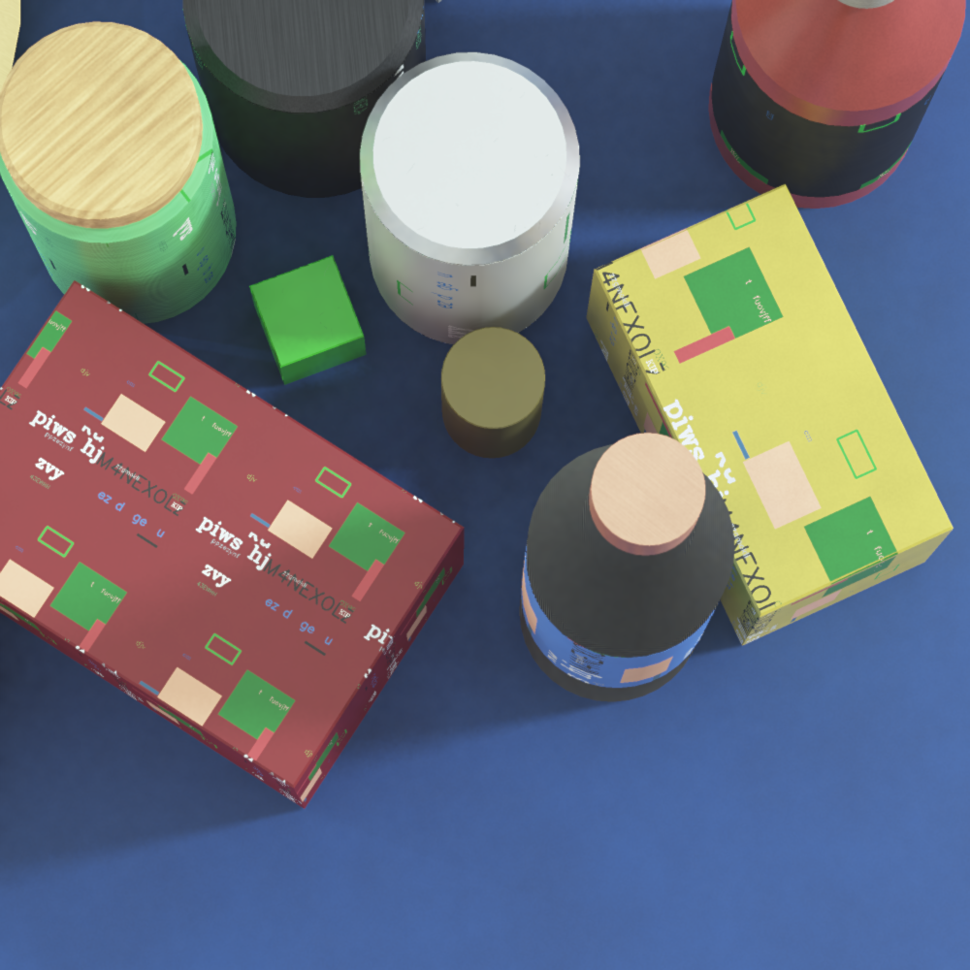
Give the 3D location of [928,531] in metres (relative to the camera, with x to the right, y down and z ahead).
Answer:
(0.137, 0.014, 1.085)

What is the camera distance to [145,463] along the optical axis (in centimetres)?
108.0

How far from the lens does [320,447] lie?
42.58 inches

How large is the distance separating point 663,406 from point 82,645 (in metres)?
0.194

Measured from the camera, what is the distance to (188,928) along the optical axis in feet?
3.711

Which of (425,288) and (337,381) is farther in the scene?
(337,381)

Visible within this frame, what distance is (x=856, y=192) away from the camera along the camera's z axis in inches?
45.81

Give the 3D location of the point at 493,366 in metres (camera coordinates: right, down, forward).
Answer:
(0.003, -0.038, 1.111)

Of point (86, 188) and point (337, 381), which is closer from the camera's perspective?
point (86, 188)

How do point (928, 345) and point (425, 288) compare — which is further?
point (928, 345)

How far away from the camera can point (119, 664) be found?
3.508 feet

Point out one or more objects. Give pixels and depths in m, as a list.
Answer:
- bottle (624, 567): 0.961 m
- jar (117, 169): 1.034 m

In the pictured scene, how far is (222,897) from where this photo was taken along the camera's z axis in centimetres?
113.3

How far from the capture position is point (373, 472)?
3.544ft

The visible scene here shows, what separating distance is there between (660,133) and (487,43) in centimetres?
6.6

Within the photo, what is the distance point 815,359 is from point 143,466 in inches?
8.32

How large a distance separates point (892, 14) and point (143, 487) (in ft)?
0.882

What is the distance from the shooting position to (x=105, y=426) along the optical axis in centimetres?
108.2
